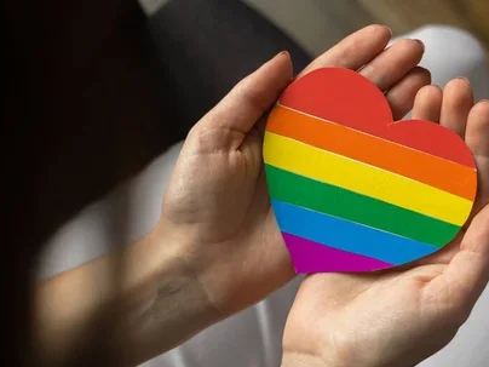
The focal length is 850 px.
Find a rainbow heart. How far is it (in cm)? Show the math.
Pixel: (362, 177)
Edge pixels: (268, 119), (454, 235)
Apparent size = √((454 − 268)² + (235 − 119)²) = 219 px
True size ≈ 10.7 cm
Distance = focal length × true size ÷ apparent size = 850 × 10.7 ÷ 219 = 41.5 cm
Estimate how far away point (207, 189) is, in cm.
39.0
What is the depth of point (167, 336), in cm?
41.7
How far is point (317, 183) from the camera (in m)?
0.418
